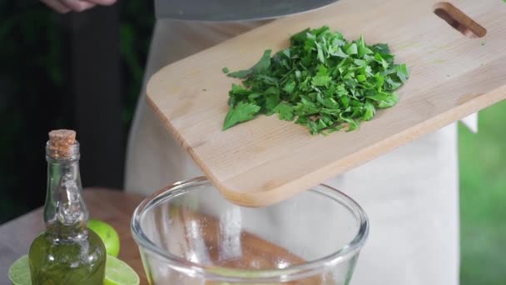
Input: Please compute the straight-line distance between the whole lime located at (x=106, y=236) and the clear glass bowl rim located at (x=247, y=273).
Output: Looks like 235 millimeters.
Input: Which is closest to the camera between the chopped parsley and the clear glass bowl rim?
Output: The nearer one is the clear glass bowl rim.
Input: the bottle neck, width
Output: About 31 millimeters, judging by the image.
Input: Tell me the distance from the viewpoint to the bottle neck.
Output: Roughly 1049 millimeters.
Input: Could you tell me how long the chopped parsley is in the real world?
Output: Roughly 173 millimeters at its longest.
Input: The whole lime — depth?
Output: Roughly 1174 millimeters.
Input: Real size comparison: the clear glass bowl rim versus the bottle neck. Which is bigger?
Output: That would be the clear glass bowl rim.
